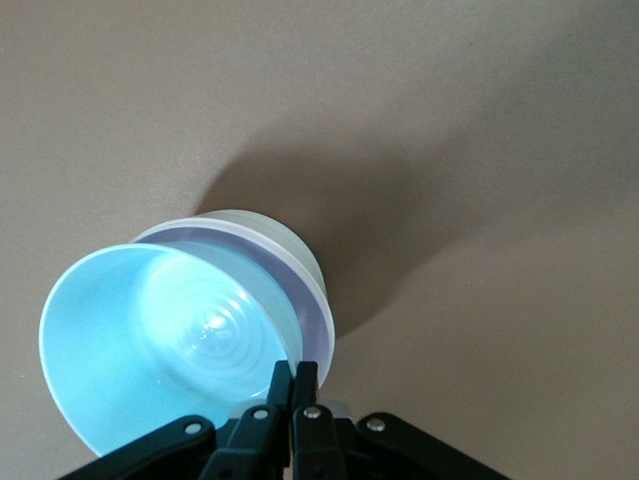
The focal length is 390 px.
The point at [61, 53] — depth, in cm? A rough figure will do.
It's 20 centimetres away.
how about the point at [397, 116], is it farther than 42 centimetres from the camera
No
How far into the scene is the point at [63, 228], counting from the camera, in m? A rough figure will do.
The camera is 0.23 metres from the point at [63, 228].
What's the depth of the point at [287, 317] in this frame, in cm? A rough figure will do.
The camera is 16 centimetres from the point at [287, 317].
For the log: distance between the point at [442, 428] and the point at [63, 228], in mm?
267 millimetres
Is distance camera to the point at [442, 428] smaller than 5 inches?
No
